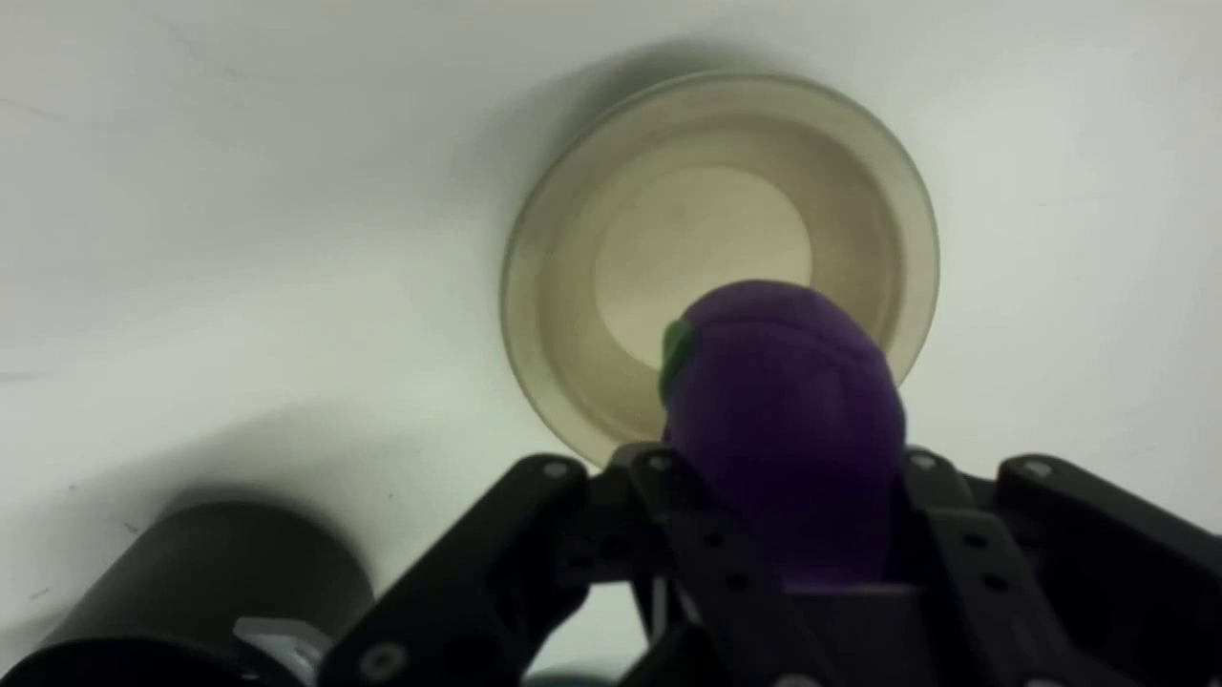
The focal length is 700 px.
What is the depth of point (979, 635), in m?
0.077
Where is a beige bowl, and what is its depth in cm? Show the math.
Location: (736, 179)
Endpoints: (502, 310), (926, 191)
Apparent size = √((926 − 502)² + (310 − 191)²) = 440 px
Physical size ≈ 15.3 cm
Depth = focal length × physical size / apparent size = 700 × 15.3 / 440 = 24.3 cm
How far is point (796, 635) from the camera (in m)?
0.077
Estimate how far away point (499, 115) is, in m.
0.254
